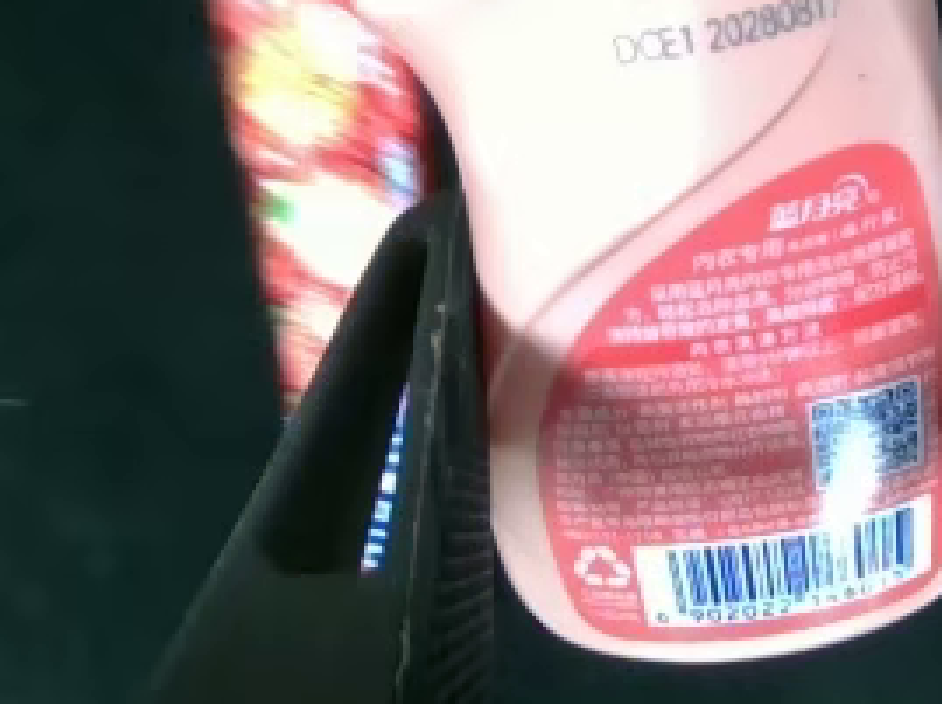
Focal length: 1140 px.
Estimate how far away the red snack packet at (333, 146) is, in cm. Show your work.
True span ≈ 3.1 cm
Edge pixels: (241, 165), (419, 129)
Apparent span = √((419 - 241)² + (165 - 129)²) = 182 px
Distance = focal length × true span / apparent span = 1140 × 3.1 / 182 = 19.4 cm
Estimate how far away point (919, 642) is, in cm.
23.6
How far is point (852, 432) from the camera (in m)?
0.102
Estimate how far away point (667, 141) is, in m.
0.091
